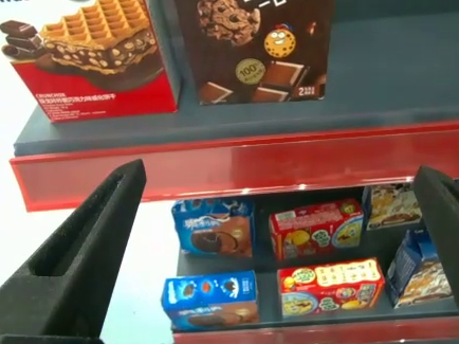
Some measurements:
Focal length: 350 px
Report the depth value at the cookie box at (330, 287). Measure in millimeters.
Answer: Estimated at 470 millimeters.
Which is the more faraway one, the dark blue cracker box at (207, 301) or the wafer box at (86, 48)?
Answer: The more distant is the dark blue cracker box.
